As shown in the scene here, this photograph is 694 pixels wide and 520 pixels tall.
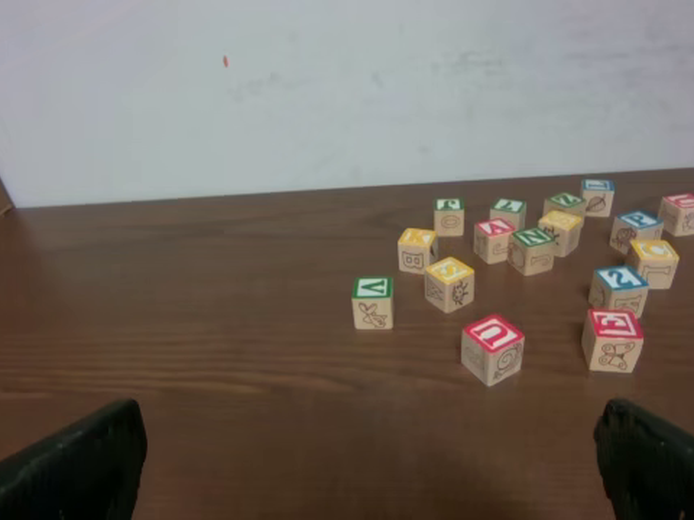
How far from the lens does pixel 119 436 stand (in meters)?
0.09

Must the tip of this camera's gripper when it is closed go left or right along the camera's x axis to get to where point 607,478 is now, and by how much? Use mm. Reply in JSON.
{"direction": "right", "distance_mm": 48}

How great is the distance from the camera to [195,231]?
0.56 m

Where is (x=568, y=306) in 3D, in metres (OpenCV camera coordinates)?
(0.179, 0.038, 0.369)

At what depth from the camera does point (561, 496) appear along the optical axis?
24.1 cm

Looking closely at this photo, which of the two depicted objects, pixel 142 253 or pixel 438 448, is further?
pixel 142 253

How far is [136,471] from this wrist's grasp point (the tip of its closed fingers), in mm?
46

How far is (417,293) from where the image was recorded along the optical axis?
0.41 metres

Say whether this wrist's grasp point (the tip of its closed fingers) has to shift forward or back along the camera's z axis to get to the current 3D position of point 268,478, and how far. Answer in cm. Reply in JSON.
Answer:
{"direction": "forward", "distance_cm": 17.5}

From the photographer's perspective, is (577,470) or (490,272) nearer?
(577,470)

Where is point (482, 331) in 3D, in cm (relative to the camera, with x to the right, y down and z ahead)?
(9.1, 4.8, 31.1)

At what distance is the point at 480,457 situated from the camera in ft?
0.87

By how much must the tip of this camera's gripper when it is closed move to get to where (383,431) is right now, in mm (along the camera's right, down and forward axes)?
(20, 72, 193)

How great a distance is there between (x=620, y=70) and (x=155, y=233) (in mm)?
573

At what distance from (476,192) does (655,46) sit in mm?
251

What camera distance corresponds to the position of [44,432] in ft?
1.04

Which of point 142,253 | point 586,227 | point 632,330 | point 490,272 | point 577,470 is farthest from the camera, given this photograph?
point 142,253

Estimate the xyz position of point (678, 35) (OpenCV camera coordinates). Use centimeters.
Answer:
(36.5, -24.8, 49.7)

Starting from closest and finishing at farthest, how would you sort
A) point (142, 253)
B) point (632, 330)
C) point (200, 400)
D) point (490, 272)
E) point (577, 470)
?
1. point (577, 470)
2. point (632, 330)
3. point (200, 400)
4. point (490, 272)
5. point (142, 253)

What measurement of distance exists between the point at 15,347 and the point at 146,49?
35.7 centimetres

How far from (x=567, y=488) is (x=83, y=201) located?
2.230 ft

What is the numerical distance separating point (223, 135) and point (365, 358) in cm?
38.5

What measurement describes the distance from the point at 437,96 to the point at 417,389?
0.37 m

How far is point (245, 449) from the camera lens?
0.947 ft

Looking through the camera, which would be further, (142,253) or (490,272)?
(142,253)

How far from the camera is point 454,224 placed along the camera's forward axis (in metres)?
0.48

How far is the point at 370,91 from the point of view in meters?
0.56
